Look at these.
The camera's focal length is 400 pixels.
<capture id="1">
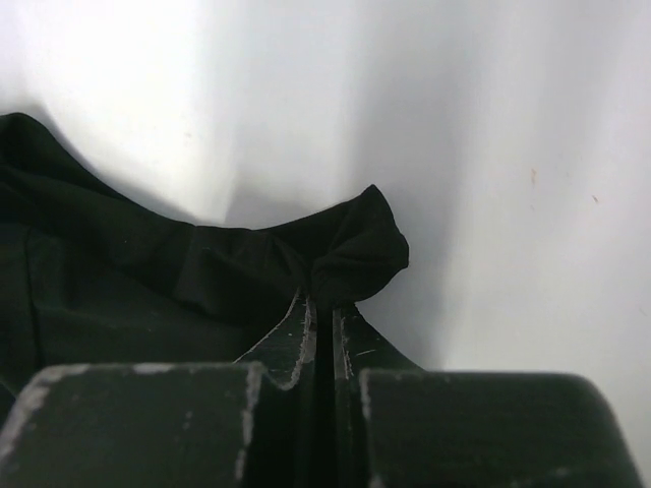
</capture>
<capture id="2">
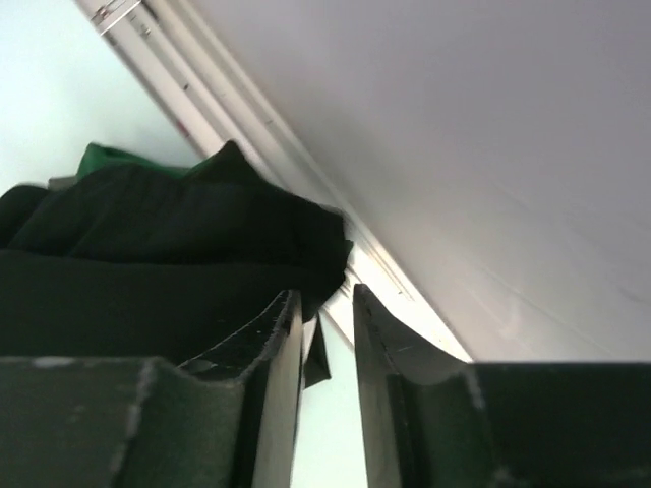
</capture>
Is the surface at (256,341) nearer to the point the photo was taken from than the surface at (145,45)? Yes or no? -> yes
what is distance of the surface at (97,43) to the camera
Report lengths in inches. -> approx. 16 inches
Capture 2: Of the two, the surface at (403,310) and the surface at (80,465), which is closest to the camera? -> the surface at (80,465)
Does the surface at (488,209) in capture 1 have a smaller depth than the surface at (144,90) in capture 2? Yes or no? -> yes
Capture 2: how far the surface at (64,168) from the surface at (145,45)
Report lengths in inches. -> approx. 6 inches
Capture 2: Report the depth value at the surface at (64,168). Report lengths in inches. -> approx. 15 inches
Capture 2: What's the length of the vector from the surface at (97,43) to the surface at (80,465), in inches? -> approx. 19 inches
